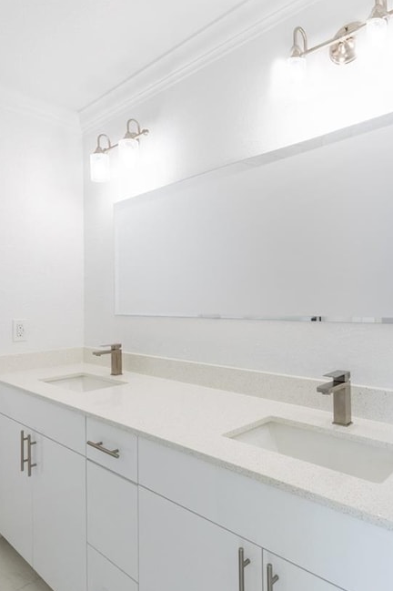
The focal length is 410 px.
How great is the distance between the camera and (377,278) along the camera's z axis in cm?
127

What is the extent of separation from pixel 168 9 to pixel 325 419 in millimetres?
1639

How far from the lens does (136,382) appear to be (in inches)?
75.6

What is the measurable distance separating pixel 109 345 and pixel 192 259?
0.65 meters

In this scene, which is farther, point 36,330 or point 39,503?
point 36,330

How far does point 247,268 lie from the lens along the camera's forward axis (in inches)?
64.1

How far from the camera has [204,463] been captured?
3.36 ft

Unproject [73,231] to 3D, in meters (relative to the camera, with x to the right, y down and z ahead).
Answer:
(-0.75, -0.39, 2.50)

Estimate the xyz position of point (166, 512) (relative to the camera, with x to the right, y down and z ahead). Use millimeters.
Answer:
(-80, 589, 1110)

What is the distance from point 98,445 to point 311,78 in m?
1.45

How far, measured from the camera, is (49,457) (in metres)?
1.63

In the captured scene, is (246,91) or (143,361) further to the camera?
(143,361)

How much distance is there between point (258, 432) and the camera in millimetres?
1308

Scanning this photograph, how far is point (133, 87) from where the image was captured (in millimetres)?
2111

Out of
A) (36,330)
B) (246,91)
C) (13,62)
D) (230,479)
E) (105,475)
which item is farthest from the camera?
(36,330)

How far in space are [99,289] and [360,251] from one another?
1.56 m

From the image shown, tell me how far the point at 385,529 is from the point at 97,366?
1.86 m

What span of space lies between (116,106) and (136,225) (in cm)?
70

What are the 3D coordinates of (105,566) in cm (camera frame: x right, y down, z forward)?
(-30, 88, 133)

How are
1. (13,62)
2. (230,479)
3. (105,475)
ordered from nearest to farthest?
(230,479) → (105,475) → (13,62)

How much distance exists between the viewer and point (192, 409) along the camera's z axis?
142 cm

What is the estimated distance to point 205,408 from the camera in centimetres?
144

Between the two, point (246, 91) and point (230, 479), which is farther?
point (246, 91)
